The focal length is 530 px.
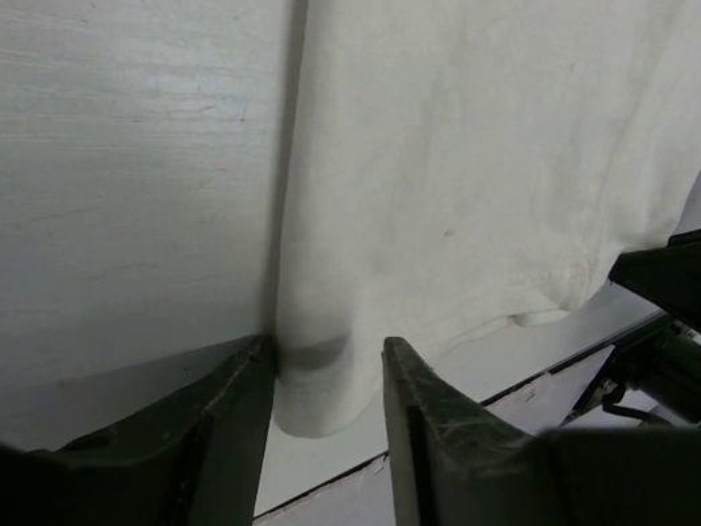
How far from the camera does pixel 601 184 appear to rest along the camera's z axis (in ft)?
0.695

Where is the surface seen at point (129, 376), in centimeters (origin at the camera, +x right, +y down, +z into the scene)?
(-5.2, 2.7, 12.2)

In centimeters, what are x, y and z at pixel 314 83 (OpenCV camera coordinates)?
(-0.7, -3.7, 11.0)

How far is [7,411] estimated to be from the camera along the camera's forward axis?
10.7 centimetres

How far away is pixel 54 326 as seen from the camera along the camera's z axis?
10.3 cm

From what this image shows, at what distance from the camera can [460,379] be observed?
24.8 centimetres

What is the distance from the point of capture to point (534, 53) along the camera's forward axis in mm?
149

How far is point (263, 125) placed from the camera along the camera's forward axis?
0.109 meters

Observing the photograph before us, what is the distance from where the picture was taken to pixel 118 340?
11.4 centimetres

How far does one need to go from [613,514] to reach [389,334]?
0.478ft

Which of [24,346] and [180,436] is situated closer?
[180,436]

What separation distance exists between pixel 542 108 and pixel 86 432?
157mm

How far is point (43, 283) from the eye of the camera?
0.096 metres

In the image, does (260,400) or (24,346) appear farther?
(260,400)

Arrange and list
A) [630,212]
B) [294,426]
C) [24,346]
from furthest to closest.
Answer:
1. [630,212]
2. [294,426]
3. [24,346]

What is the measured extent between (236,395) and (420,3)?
9.2 centimetres

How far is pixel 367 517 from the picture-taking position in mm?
266

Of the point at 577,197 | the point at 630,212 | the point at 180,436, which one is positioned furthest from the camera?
the point at 630,212

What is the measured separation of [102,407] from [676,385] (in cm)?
45.4

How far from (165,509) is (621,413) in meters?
0.446

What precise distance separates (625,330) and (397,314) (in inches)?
11.26

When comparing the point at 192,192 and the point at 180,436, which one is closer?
the point at 180,436

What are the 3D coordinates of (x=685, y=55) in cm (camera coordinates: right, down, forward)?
(13.1, -8.1, 20.9)
